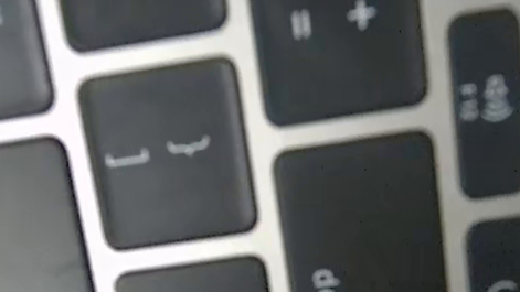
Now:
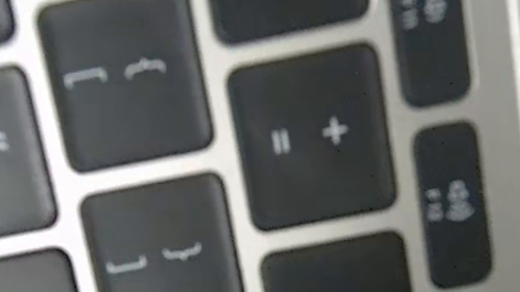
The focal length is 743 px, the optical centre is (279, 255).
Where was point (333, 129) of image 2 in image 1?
moved
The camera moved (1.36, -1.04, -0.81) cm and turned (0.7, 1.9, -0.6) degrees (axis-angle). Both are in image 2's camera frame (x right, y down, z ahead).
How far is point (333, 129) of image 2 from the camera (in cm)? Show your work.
Match in image 1: it moved, so can't triangulate
Estimated depth ~ 7.8 cm
